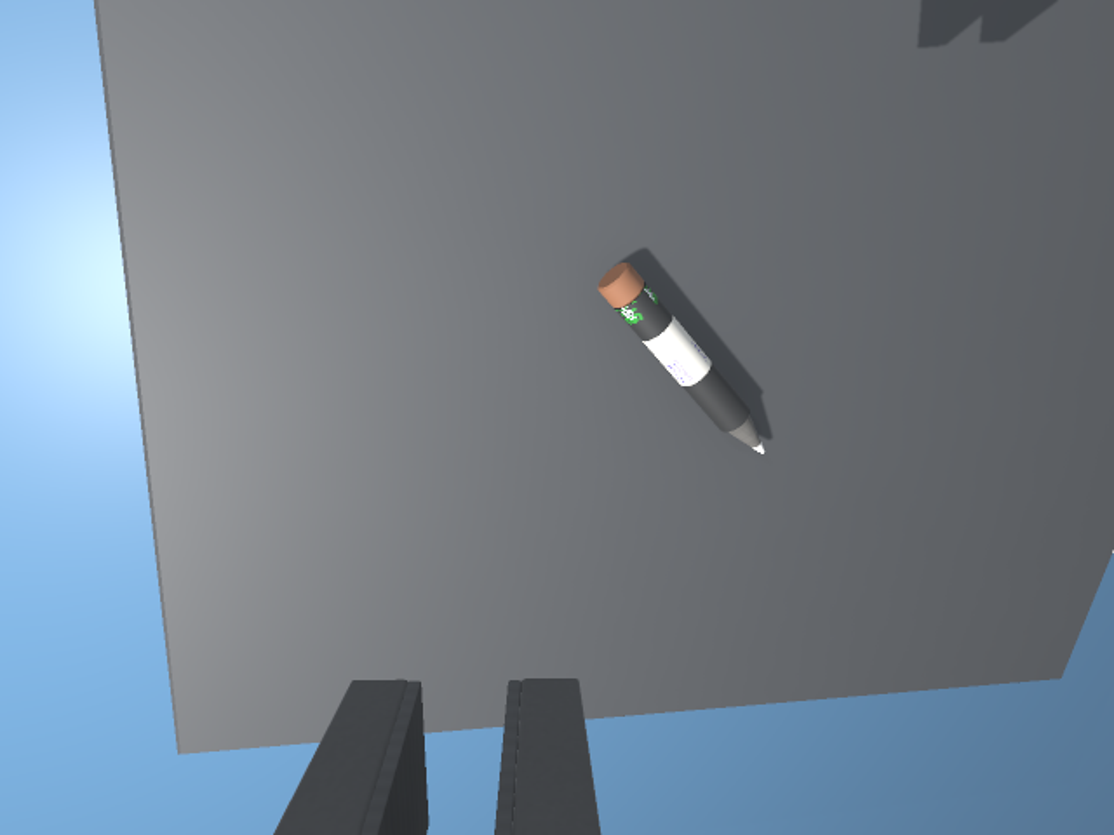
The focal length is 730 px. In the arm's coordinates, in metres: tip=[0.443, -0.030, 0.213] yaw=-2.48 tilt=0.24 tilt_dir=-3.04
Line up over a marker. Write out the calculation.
Marker: at (677, 352)
Going straight down, the gripper lands at: (411, 315)
Offset right in the image ≈ 0.108 m
Offset up in the image ≈ -0.017 m
Image right, in the arm's axes = (cos(yaw), sin(yaw)) = (cos(-2.48), sin(-2.48)) = (-0.789, -0.614)
Image up, in the arm's axes = (-sin(yaw), cos(yaw)) = (0.614, -0.789)
Move = offset right * image right + offset up * image up = 0.108 * (-0.789, -0.614) + (-0.017) * (0.614, -0.789) = (-0.096, -0.053) m
Goal = tip + move = (0.443, -0.030) + (-0.096, -0.053) = (0.347, -0.083) m
Distance to move = sqrt((-0.096)^2 + (-0.053)^2) = 0.110 m
Lined up to begin with (within 0.02 m)? 0.110 >= 0.02, so no
